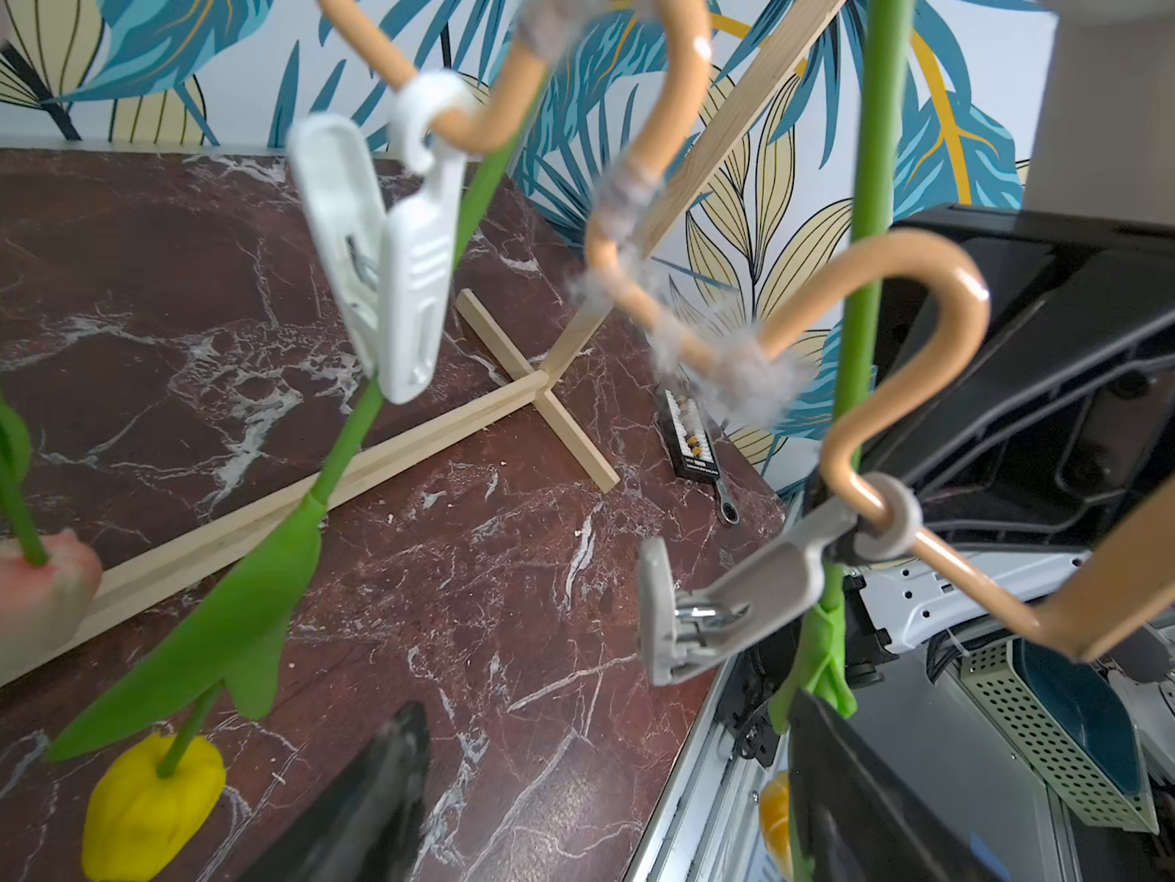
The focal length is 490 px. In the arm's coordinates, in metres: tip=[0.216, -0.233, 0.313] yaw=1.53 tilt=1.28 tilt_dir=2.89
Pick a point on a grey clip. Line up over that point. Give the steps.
Grey clip: at (875, 546)
Spot straight below the gripper: (313, 856)
Offset right in the picture: about 0.031 m
Offset up in the picture: about 0.023 m
Picture right, in the arm's axes = (cos(yaw), sin(yaw)) = (cos(1.53), sin(1.53)) = (0.041, 0.999)
Picture up, in the arm's axes = (-sin(yaw), cos(yaw)) = (-0.999, 0.041)
Move = offset right * picture right + offset up * picture up = 0.031 * (0.041, 0.999) + 0.023 * (-0.999, 0.041) = (-0.022, 0.032) m
Goal = tip + move = (0.216, -0.233) + (-0.022, 0.032) = (0.194, -0.201) m
Length of the move = sqrt((-0.022)^2 + 0.032^2) = 0.039 m
Lined up before the move (within 0.02 m)? 0.039 >= 0.02, so no
